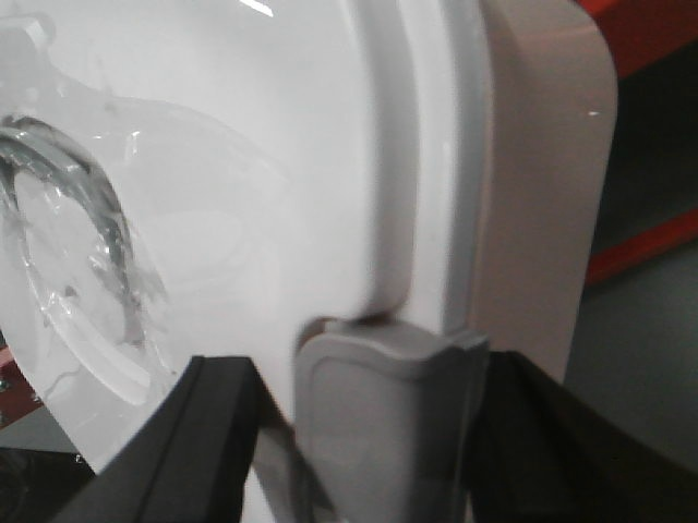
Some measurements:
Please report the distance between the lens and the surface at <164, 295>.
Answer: The distance from the camera to the surface at <164, 295> is 14.3 centimetres.
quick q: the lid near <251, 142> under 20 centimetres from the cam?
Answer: Yes.
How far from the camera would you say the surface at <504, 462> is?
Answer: The distance from the camera to the surface at <504, 462> is 7.8 centimetres.
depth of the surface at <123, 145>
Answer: The surface at <123, 145> is at a depth of 12.4 centimetres.
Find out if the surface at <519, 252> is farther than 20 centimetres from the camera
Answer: No.
